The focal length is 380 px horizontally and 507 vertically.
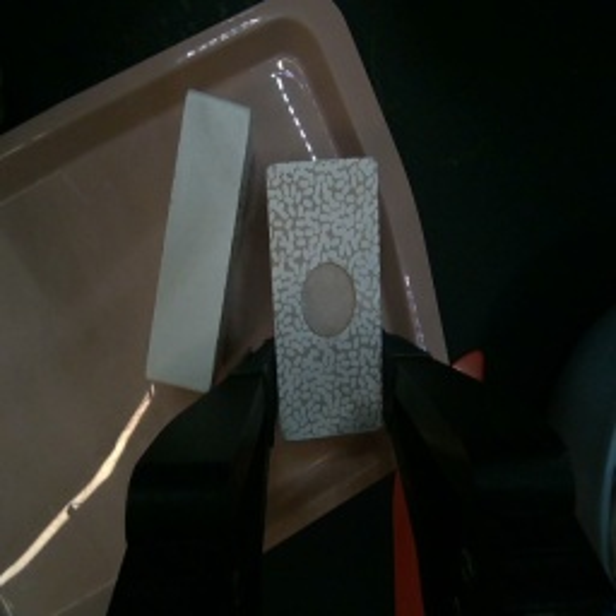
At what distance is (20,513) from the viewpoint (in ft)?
0.517

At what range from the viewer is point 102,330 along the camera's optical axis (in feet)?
0.524

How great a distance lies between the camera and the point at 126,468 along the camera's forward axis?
0.160 metres

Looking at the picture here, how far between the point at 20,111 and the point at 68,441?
108mm

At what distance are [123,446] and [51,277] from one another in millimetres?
62

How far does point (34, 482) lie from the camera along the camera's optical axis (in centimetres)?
15.8

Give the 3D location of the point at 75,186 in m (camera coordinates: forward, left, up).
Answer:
(0.160, 0.099, 0.039)

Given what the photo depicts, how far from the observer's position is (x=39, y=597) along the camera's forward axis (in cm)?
15.7

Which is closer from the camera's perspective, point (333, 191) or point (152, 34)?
point (333, 191)

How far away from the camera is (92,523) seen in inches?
6.24

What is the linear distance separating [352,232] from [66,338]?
0.127m

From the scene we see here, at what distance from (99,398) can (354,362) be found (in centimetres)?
11.3

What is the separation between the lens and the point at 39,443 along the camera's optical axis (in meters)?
0.158

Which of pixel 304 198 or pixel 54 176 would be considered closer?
pixel 304 198

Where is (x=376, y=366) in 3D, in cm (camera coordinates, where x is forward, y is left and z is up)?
(11.7, -2.1, -1.3)

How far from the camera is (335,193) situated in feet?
0.368

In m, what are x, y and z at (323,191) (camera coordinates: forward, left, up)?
(0.112, -0.005, 0.026)

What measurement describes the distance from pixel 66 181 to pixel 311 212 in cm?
11.6

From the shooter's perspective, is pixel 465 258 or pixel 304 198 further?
pixel 465 258

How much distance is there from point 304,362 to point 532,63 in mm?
157

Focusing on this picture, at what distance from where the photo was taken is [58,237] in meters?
0.159
